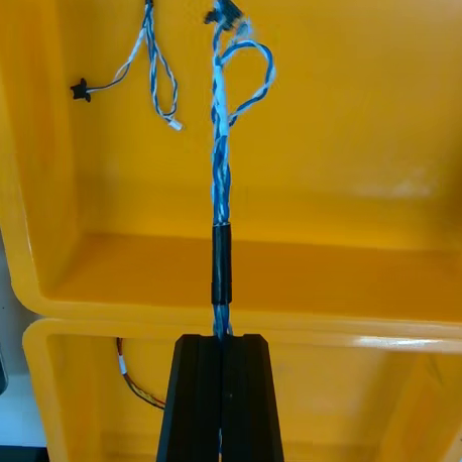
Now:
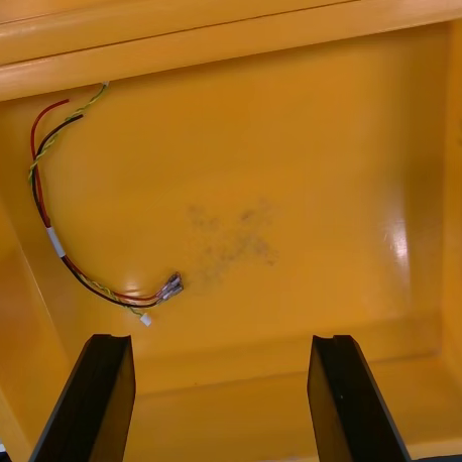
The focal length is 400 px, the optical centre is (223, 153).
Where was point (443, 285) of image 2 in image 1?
[386, 433]
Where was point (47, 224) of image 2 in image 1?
[120, 353]
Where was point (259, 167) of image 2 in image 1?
[284, 347]
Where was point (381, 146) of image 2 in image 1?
[372, 351]
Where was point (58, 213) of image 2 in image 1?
[129, 346]
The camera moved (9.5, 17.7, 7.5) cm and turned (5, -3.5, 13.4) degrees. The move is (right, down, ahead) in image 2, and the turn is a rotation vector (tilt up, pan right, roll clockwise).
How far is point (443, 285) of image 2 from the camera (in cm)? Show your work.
In image 1: (386, 433)
Lens distortion: too large to triangulate
Estimated depth ≈ 30.1 cm
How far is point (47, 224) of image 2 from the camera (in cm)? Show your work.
In image 1: (120, 353)
Lens distortion: small
Without the rotation = (120, 353) rotated by (-5, 3.5, -13.4) degrees = (196, 413)
Parallax in y = 413 − 224 = 189 px
Pixels from centre = 413 − 153 = 260 px
Depth = (focal length × move down − pixels from centre × move ahead) ÷ parallax = (400 × 17.7 − 260 × 7.5) ÷ 189 = (7080 − 1950) ÷ 189 = 5130 ÷ 189 = 27.1 cm
